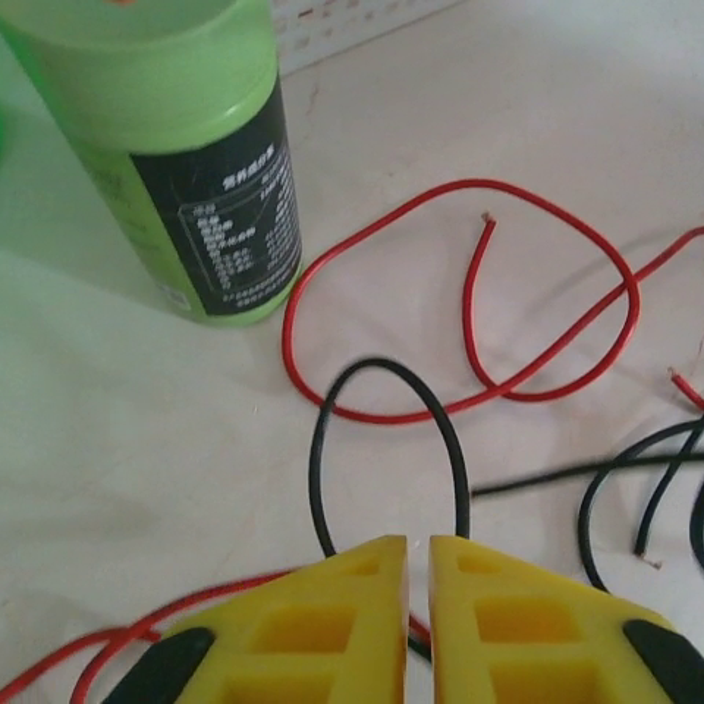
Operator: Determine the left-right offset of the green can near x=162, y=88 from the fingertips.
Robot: left: 46 millimetres
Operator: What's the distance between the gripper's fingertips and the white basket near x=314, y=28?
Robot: about 214 millimetres
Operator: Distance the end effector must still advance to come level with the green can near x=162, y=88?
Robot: about 43 millimetres
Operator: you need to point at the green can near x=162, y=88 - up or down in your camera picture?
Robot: up
